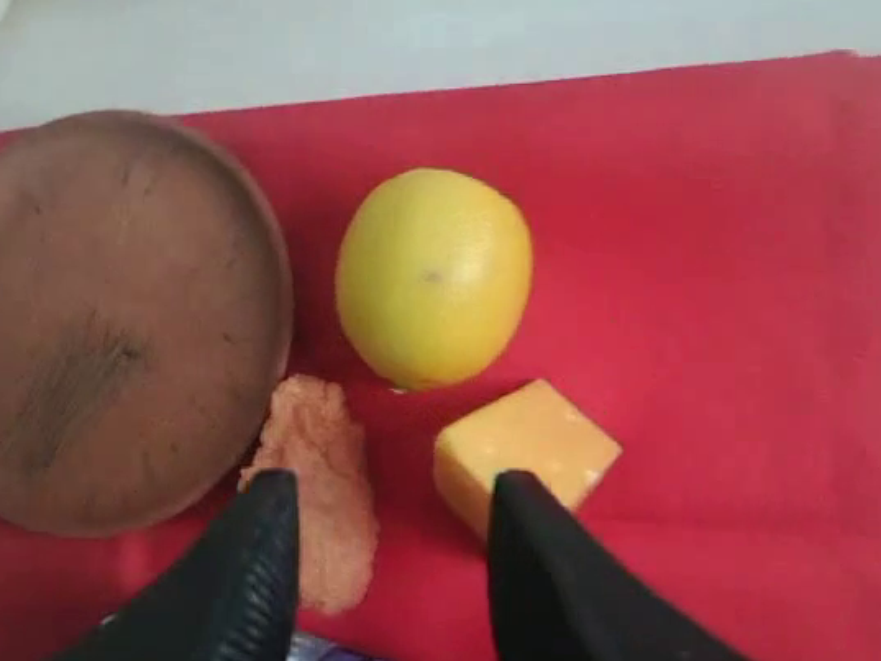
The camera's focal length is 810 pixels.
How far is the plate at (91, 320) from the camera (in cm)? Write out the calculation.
Real size: about 14.8 cm
Edges: (87, 537), (112, 111)
Size in pixels = sqrt((112 - 87)^2 + (537 - 111)^2) = 427 px
Distance from the camera = focal length * real size / size in pixels = 810 * 14.8 / 427 = 28.1 cm
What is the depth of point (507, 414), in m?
0.220
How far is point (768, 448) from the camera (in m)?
0.233
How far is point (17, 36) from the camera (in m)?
0.327
